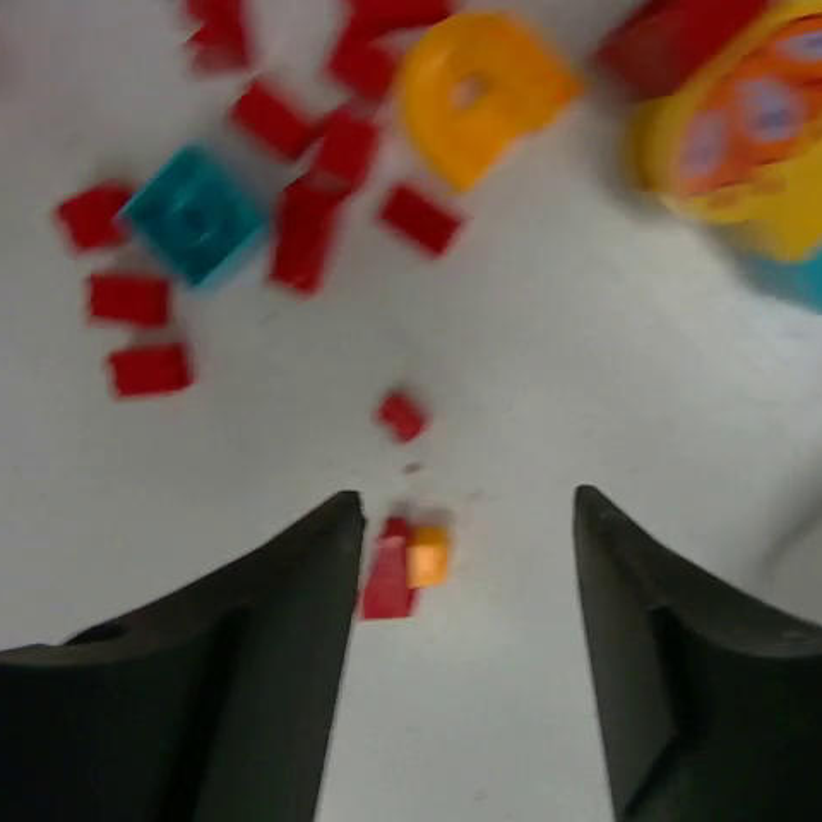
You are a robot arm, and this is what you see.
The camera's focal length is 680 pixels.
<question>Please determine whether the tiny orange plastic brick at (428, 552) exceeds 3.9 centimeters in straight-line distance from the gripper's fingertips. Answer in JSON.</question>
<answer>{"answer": true}</answer>
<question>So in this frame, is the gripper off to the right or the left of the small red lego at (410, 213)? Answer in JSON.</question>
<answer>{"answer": "right"}</answer>
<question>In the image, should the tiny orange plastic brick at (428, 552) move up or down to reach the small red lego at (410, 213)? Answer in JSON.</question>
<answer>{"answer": "up"}</answer>
